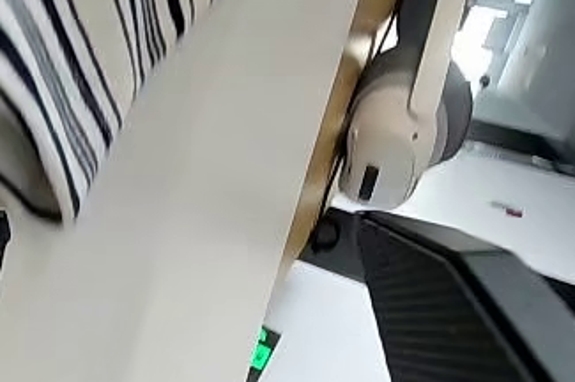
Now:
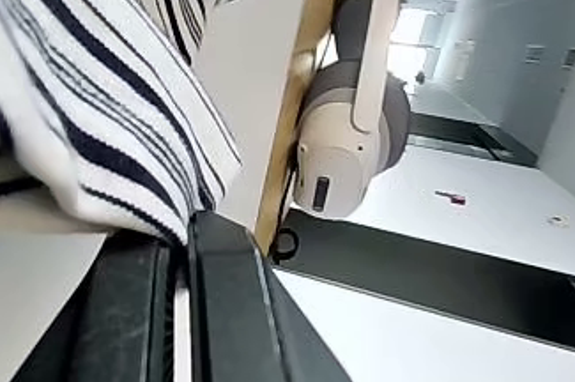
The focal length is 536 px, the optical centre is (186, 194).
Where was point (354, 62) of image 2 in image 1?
[416, 47]
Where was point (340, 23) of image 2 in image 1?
[404, 7]
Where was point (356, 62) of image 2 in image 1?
[418, 47]
